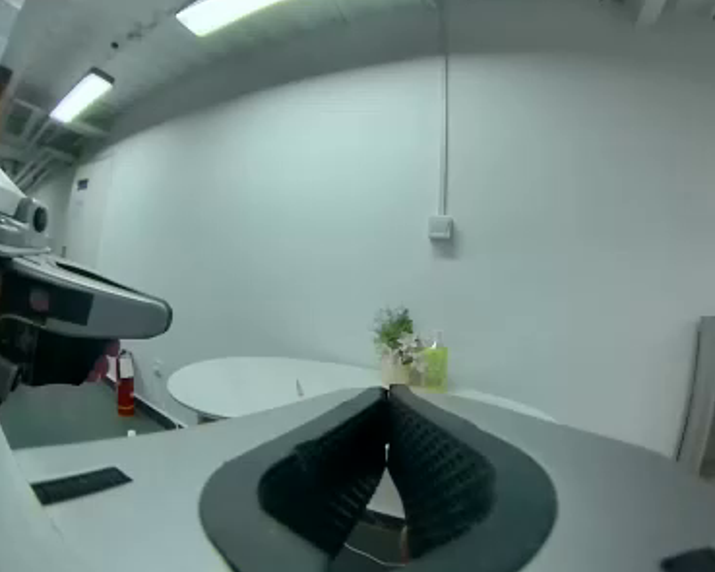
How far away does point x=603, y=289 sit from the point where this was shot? 33.5 inches
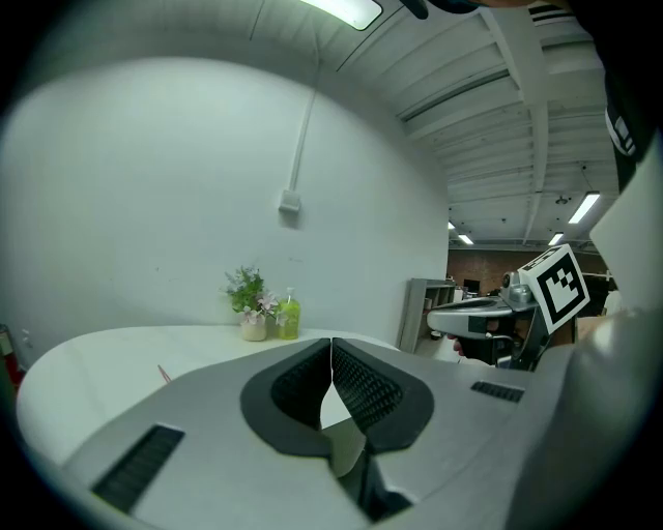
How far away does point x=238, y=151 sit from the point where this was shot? 22.9 inches
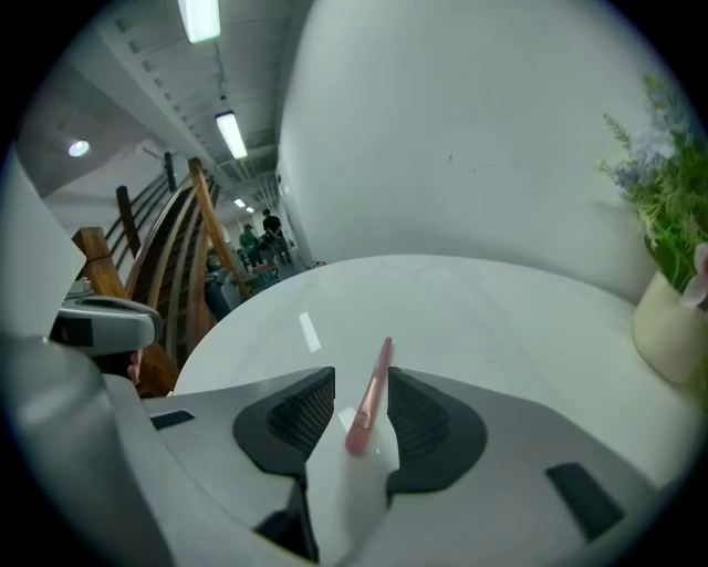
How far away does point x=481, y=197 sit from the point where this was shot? 11.0 inches
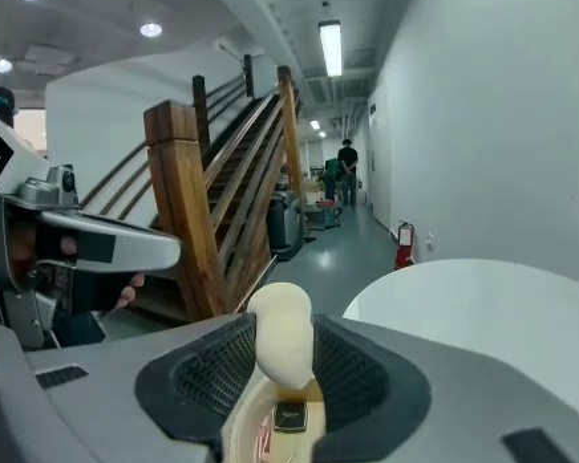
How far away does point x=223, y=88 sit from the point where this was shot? 130.7 inches
